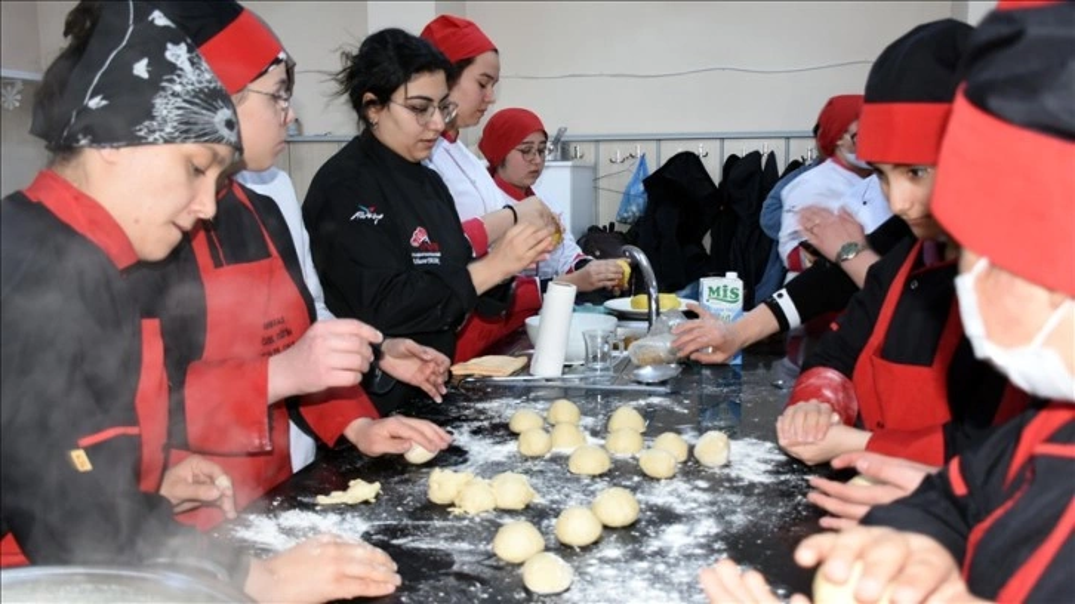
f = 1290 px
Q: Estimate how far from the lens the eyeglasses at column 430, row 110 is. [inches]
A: 116.8 inches or so.
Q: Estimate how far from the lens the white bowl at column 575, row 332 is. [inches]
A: 120.5 inches or so.
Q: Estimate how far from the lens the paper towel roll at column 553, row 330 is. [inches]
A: 113.6 inches or so.
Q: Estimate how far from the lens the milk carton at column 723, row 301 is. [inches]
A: 127.3 inches or so.
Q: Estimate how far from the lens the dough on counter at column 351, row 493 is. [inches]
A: 86.9 inches or so.
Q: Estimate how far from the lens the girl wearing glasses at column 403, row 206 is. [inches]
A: 117.0 inches or so.
